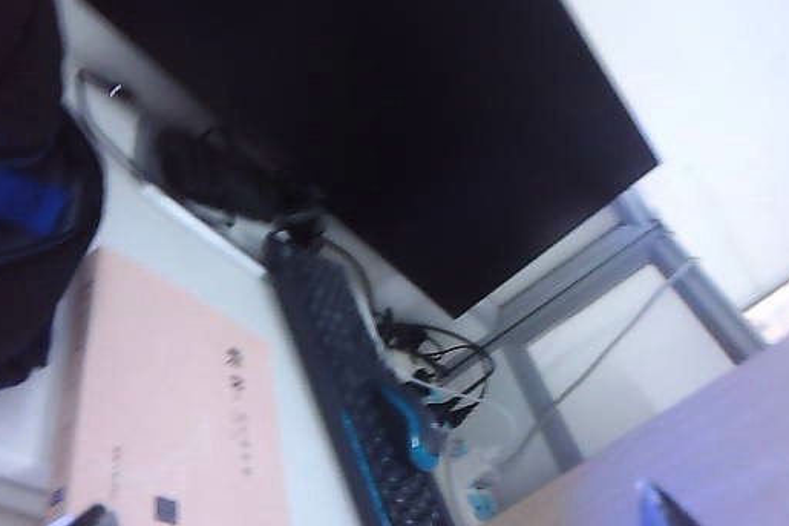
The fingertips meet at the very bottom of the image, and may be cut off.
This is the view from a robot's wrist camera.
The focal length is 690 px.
With respect to the fingers, the backpack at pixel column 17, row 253 is located on the left.
For alignment with the book, the direction of travel is left.
